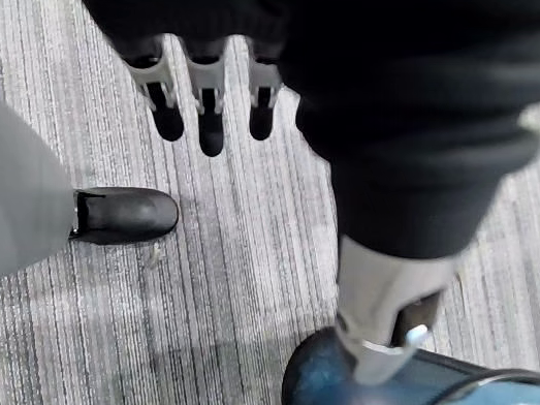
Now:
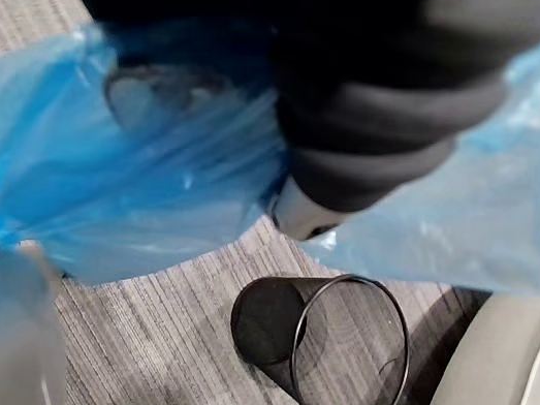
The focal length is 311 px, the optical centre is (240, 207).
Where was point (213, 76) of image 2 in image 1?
moved
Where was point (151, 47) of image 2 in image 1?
moved
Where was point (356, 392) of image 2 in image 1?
out of view
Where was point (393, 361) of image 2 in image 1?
out of view
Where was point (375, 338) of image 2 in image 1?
out of view
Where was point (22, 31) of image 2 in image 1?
out of view
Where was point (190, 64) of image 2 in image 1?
moved
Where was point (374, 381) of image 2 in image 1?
out of view
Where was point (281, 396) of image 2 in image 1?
out of view
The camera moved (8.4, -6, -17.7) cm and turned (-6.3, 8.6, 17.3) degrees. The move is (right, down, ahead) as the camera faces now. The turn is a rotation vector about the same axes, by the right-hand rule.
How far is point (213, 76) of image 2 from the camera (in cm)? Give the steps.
Same point in image 1: it moved, so can't triangulate
Depth ≈ 7.6 cm
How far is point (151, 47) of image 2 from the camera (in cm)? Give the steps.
Same point in image 1: it moved, so can't triangulate
Depth ≈ 7.1 cm
